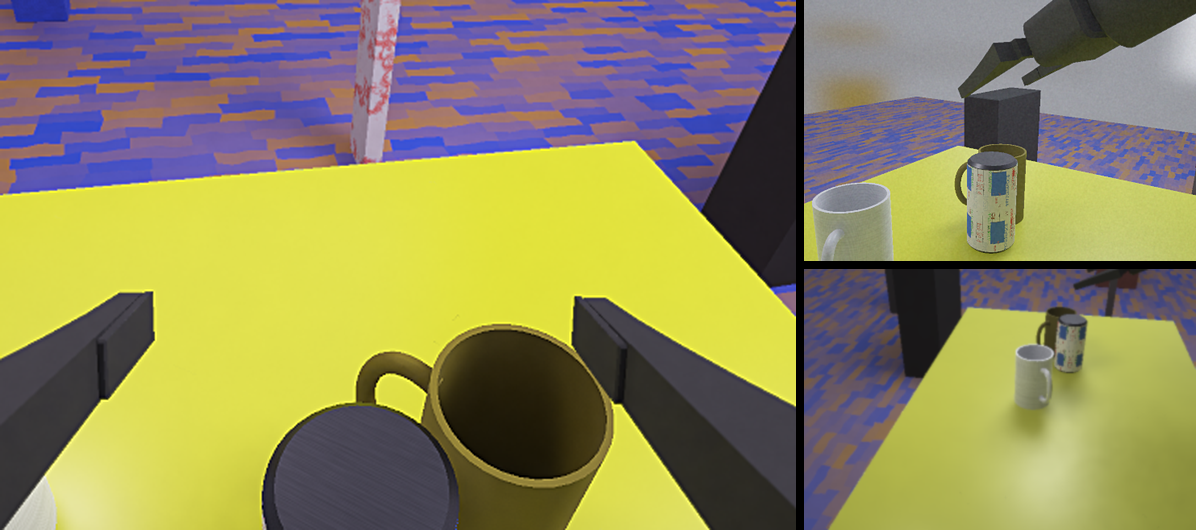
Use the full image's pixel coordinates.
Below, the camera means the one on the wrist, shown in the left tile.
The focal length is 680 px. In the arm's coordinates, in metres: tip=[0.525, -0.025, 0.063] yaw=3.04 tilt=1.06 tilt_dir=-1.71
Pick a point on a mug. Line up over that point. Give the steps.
Mug: pixel (508, 425)
Going straight down, the gripper lands at: (340, 512)
Gap right in the picture ≈ 0.086 m
Gap up in the picture ≈ 0.085 m
Picture right, in the arm's axes = (cos(yaw), sin(yaw)) = (cos(3.04), sin(3.04)) = (-0.995, 0.101)
Picture up, in the arm's axes = (-sin(yaw), cos(yaw)) = (-0.101, -0.995)
Move = gap right * picture right + gap up * picture up = 0.086 * (-0.995, 0.101) + 0.085 * (-0.101, -0.995) = (-0.094, -0.076) m
Goal = tip + move = (0.525, -0.025) + (-0.094, -0.076) = (0.431, -0.101) m
Distance to move = sqrt((-0.094)^2 + (-0.076)^2) = 0.121 m
Lined up before the move (within 0.02 m)? 0.121 >= 0.02, so no
